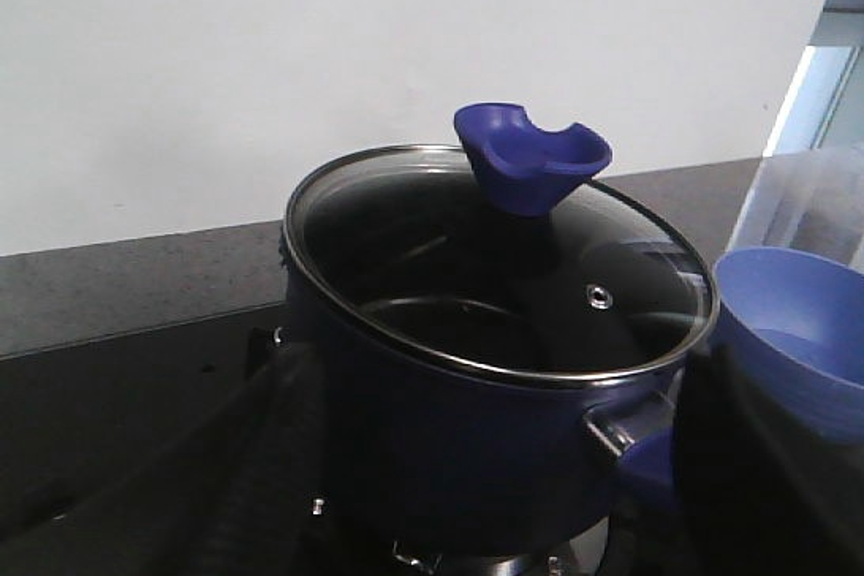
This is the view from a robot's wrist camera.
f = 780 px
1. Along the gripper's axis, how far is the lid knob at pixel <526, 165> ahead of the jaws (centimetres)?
17.3
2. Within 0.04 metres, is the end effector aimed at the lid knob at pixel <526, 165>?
yes
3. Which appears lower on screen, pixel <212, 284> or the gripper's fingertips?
the gripper's fingertips
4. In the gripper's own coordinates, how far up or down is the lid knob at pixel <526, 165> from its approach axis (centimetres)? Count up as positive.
-2.3
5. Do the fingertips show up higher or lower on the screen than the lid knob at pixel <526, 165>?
lower
